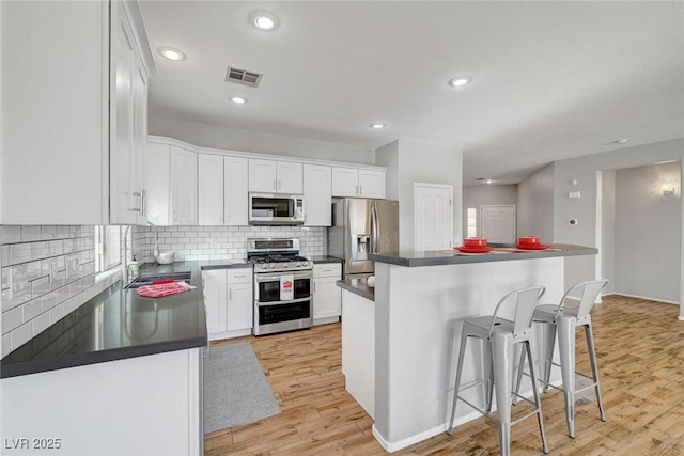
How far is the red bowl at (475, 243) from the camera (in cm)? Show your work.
Edges: (463, 242), (487, 242)
Physical size ≈ 17.7 cm
Apparent size = 487 - 463 = 24 px
Focal length ≈ 300 px
Distance from the camera = focal length · physical size / apparent size = 300 · 17.7 / 24 = 221.2 cm
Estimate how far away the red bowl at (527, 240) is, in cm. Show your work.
Edges: (517, 240), (541, 240)
Physical size ≈ 18.5 cm
Apparent size = 541 - 517 = 24 px
Distance from the camera = focal length · physical size / apparent size = 300 · 18.5 / 24 = 231.2 cm
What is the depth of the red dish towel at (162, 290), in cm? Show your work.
Edges: (137, 293), (194, 287)
Physical size ≈ 38.3 cm
Apparent size = √((194 - 137)² + (293 - 287)²) = 57 px
Distance from the camera = focal length · physical size / apparent size = 300 · 38.3 / 57 = 201.6 cm
